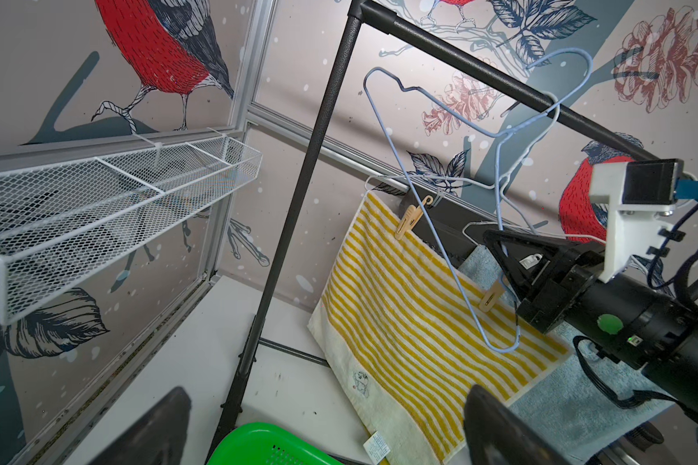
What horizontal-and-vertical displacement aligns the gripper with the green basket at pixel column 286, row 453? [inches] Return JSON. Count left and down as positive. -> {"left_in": 2.1, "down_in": 13.6}
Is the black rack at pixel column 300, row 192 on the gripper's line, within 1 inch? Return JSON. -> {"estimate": false}
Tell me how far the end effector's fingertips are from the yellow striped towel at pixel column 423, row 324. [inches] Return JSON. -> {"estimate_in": 14.2}
